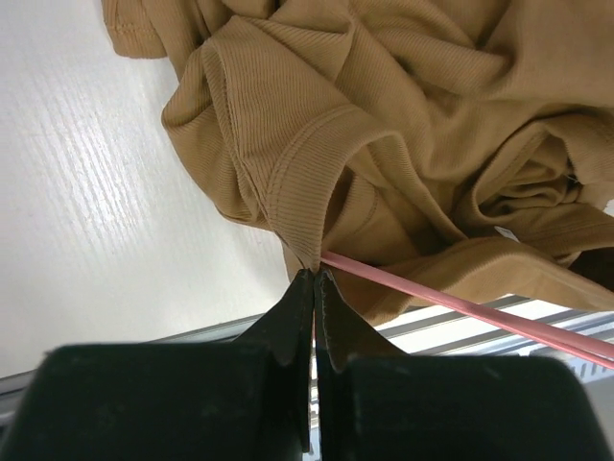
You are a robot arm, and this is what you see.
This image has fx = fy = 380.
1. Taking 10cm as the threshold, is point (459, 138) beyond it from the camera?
Yes.
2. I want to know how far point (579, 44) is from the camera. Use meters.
0.157
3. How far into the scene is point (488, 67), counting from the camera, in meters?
0.169
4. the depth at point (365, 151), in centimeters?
20.2
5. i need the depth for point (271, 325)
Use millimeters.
90
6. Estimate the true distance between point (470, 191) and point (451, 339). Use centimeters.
13.4
